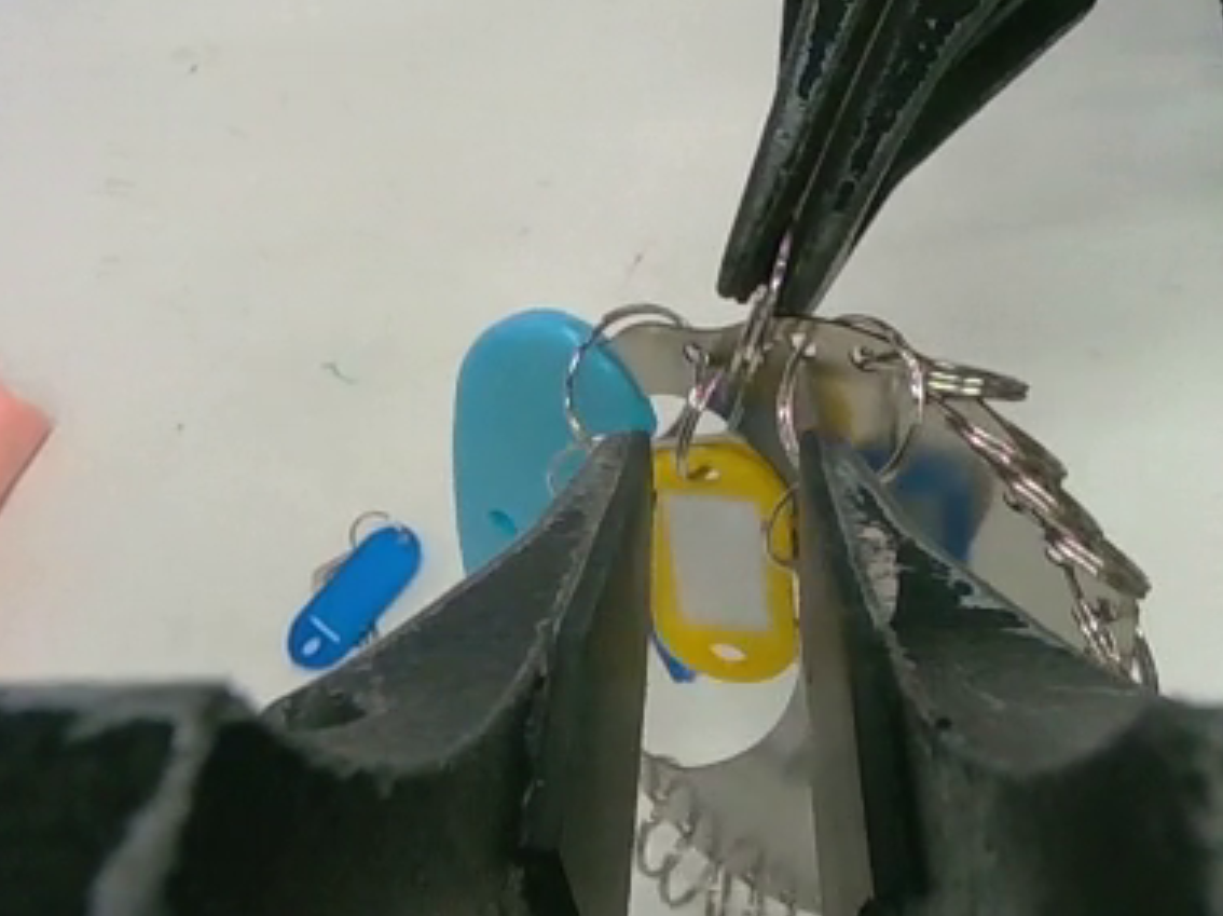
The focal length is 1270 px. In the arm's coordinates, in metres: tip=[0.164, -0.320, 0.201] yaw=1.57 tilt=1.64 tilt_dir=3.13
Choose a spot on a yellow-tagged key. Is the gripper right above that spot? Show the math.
Yellow-tagged key: at (719, 564)
Where the gripper would land: (759, 542)
Gap right in the image ≈ -0.006 m
Gap up in the image ≈ 0.000 m
Image right, in the arm's axes = (cos(yaw), sin(yaw)) = (cos(1.57), sin(1.57)) = (0.001, 1.000)
Image up, in the arm's axes = (-sin(yaw), cos(yaw)) = (-1.000, 0.001)
Move = gap right × image right + gap up × image up = -0.006 × (0.001, 1.000) + 0.000 × (-1.000, 0.001) = (0.000, -0.006) m
Target = tip + move = (0.164, -0.320) + (0.000, -0.006) = (0.164, -0.326) m
Distance to move = √(0.000² + (-0.006)²) = 0.006 m
Lined up (within 0.02 m)? 0.006 < 0.02, so yes
